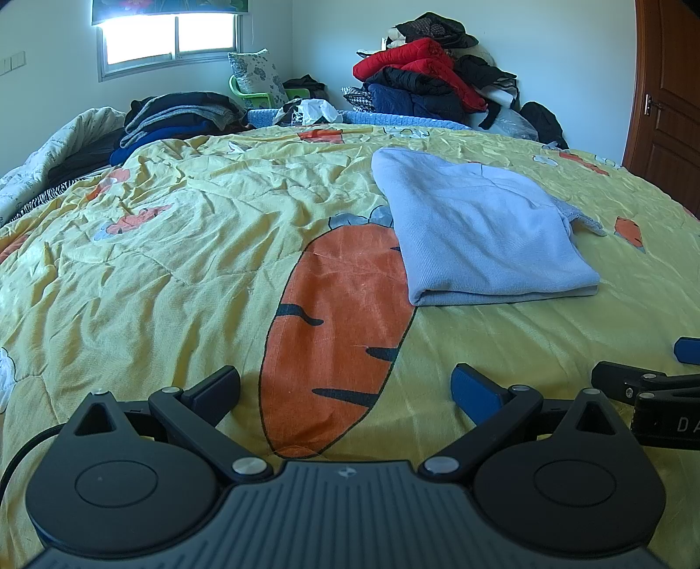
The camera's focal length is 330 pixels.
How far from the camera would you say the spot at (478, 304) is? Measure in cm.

18.6 cm

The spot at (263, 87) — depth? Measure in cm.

178.9 cm

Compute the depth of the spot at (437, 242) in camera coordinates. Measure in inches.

7.7 in

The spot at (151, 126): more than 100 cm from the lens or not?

no

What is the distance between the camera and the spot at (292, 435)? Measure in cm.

12.3 cm

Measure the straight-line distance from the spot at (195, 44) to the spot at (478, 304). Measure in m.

2.468 m

